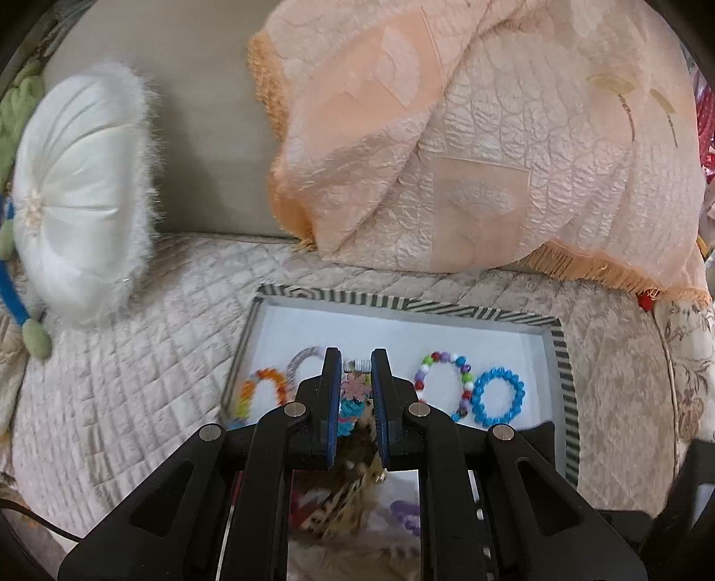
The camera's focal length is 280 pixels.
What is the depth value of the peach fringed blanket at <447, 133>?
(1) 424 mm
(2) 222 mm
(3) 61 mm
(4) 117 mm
(2)
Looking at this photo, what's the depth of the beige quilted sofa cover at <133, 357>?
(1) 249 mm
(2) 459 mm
(1)
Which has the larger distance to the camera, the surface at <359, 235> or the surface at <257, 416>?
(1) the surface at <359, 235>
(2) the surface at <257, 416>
(1)
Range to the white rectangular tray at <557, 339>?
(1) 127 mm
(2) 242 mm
(2)
